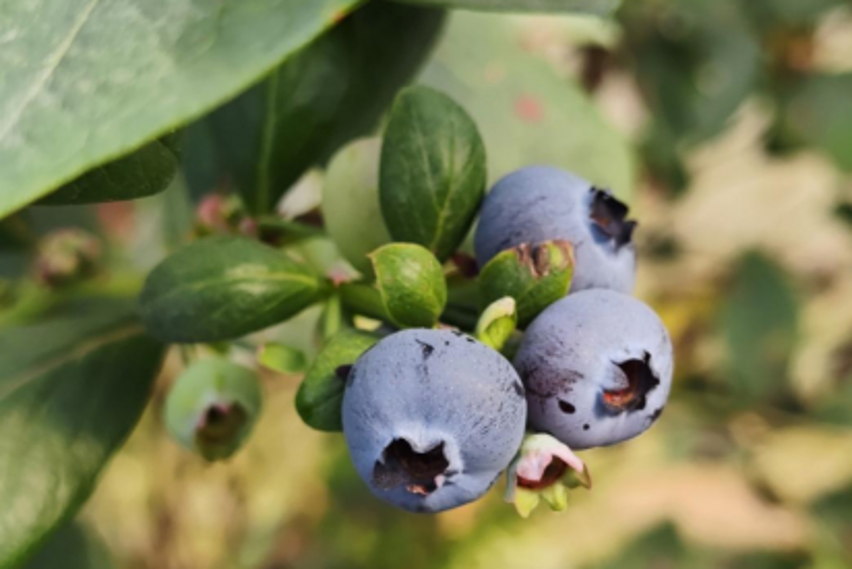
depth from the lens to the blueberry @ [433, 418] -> 10.6 centimeters.
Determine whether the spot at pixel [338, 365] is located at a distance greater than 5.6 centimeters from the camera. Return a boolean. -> True
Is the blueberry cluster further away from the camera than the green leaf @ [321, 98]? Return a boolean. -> False
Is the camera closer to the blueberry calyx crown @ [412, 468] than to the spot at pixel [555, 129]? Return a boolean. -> True
